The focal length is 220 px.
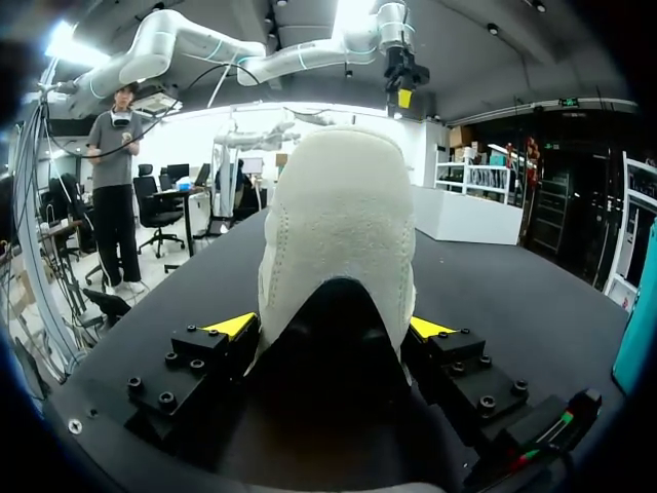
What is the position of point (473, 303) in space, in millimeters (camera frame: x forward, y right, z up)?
(178, 145, -62)

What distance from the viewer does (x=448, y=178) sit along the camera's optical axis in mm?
4348

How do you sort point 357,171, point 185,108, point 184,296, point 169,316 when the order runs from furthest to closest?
1. point 185,108
2. point 184,296
3. point 169,316
4. point 357,171

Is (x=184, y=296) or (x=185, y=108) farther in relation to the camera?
(x=185, y=108)

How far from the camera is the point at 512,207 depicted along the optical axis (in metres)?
0.392

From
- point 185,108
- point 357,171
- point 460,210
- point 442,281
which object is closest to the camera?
point 357,171

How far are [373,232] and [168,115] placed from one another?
6.116 metres

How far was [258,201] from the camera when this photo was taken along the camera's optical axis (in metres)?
4.084

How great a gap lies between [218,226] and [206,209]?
63.3cm

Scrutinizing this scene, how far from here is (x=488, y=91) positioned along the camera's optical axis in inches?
93.82

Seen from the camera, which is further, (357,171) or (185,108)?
(185,108)

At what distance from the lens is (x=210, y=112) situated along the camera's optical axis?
3.829 metres

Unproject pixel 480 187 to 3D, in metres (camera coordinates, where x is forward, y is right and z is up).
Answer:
(3.023, 2.618, 0.953)

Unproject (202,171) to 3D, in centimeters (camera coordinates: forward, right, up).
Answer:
(181.3, -126.6, 71.0)

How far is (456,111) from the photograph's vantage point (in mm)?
3525

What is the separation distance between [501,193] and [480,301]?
3.663 m

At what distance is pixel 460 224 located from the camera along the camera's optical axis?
39.5cm

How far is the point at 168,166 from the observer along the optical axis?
352.4 centimetres

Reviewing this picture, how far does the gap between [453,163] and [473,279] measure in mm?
4713

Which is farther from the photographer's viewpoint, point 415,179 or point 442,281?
point 415,179

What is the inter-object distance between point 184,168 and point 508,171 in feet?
20.642

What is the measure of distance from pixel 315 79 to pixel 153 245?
4.451 meters

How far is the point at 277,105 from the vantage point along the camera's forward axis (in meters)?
3.951
